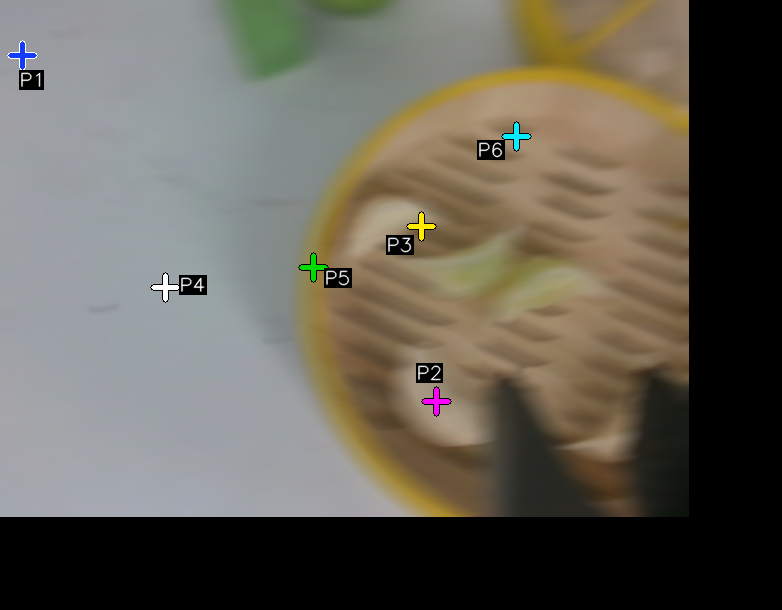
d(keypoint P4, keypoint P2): 17.2cm
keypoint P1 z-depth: 42.5cm
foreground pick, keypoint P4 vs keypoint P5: keypoint P5
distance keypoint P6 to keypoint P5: 13.3cm
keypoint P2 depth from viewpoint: 31.4cm
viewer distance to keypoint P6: 35.3cm
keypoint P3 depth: 34.5cm
